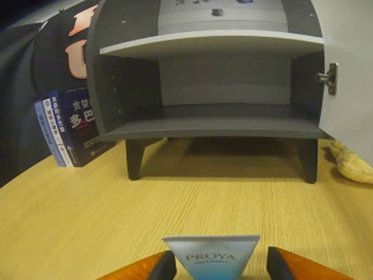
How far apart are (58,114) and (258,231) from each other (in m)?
0.371

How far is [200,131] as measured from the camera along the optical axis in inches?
9.02

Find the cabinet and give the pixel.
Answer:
(209, 72)

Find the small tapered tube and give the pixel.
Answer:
[212, 263]

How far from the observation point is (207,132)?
22.7 centimetres

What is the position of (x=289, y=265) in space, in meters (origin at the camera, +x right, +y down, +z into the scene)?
(0.054, 0.075, 0.085)

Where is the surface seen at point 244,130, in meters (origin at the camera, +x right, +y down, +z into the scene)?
(0.059, -0.013, 0.216)

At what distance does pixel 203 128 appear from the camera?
0.230m

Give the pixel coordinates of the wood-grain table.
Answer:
[73,221]

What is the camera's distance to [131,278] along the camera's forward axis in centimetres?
8.5

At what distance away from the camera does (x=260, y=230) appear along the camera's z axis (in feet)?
0.560

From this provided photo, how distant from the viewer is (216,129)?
8.82 inches

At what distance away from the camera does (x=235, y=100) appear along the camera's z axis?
15.57 inches

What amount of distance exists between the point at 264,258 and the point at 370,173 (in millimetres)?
191

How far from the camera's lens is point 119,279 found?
8.3 cm
